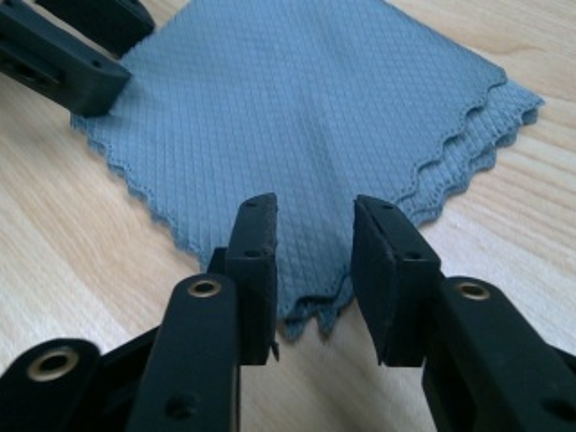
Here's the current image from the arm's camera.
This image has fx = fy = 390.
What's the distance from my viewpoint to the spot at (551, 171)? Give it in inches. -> ~4.9 in.
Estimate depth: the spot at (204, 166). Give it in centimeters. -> ~12.2 cm.
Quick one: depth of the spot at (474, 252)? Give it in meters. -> ~0.113 m.
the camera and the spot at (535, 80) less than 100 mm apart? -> Nope.
